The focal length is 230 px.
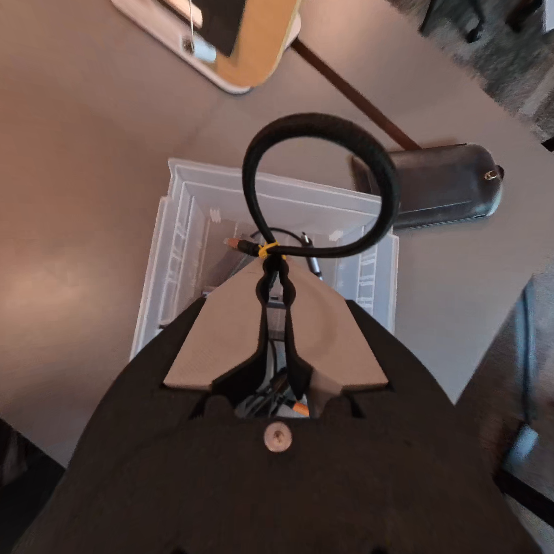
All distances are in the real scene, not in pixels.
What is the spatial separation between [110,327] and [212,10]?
1.095 feet

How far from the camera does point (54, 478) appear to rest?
0.313 meters

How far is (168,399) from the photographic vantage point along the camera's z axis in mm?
60

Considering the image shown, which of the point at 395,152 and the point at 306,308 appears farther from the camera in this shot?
the point at 395,152

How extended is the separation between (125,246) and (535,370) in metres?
1.819

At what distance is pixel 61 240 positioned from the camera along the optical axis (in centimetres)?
27.4

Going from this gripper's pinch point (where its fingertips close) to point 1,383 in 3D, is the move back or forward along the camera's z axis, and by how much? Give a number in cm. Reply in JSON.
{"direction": "forward", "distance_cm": 9.9}

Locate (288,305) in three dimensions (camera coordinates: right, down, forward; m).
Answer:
(0.005, 0.013, 0.105)

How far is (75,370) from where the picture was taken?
26.2cm

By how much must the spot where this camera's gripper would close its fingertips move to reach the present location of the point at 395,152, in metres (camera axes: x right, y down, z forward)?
(0.170, -0.164, 0.180)

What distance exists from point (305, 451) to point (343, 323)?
0.146ft

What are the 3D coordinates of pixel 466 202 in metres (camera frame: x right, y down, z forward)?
(0.271, -0.107, 0.333)

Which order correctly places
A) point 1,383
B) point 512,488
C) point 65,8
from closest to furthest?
point 1,383 < point 65,8 < point 512,488

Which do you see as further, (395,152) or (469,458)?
(395,152)

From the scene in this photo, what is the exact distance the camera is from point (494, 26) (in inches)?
53.98

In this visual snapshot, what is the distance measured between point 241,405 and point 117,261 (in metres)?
0.224

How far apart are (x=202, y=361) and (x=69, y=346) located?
29.3 cm

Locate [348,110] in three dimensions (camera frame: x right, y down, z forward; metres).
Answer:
(0.104, -0.243, 0.339)

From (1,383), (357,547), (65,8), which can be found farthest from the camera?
(65,8)

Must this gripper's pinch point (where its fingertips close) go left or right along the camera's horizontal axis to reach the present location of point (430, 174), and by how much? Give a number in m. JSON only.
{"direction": "right", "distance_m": 0.220}

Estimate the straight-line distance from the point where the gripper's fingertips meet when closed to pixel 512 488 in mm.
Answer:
1630

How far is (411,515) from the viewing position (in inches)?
1.56

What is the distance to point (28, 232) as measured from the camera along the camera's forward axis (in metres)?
0.270

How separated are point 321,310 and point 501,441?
5.485 feet

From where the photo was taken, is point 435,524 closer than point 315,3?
Yes

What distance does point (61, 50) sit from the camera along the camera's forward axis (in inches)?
11.59

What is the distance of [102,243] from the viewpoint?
0.279m
